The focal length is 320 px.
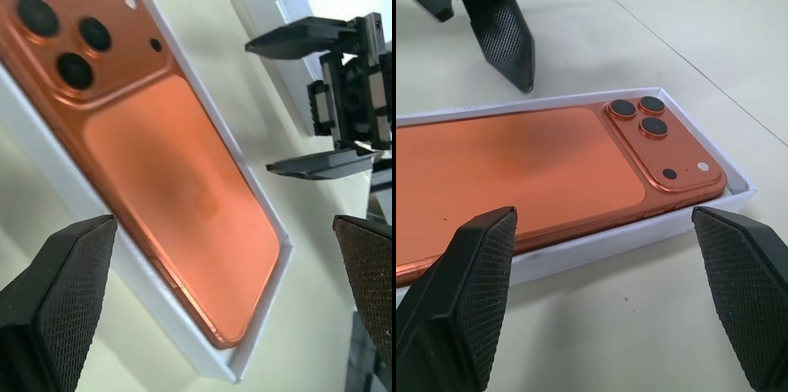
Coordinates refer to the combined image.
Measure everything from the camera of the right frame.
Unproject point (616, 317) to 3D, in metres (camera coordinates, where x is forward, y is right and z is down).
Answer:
(0.136, 0.010, 0.052)

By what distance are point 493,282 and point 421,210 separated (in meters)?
0.06

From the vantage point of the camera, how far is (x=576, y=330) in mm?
130

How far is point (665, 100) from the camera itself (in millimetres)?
222

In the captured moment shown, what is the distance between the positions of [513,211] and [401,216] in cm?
4.8

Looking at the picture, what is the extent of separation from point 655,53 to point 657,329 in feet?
0.87

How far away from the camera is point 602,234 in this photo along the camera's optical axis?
13.8 cm

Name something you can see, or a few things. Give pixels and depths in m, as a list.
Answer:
- shallow white box (564, 249): 0.131 m

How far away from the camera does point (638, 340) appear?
0.428 ft

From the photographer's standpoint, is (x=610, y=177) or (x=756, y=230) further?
(x=610, y=177)

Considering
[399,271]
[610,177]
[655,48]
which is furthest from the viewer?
[655,48]

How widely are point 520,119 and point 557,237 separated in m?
0.08

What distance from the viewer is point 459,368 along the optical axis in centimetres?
5.9

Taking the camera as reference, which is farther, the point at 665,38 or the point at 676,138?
the point at 665,38

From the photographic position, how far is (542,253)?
0.13m

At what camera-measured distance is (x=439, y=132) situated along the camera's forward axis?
0.513 feet

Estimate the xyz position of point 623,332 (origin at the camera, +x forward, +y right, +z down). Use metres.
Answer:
(0.132, 0.013, 0.056)

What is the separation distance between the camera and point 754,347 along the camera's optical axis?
0.232 feet
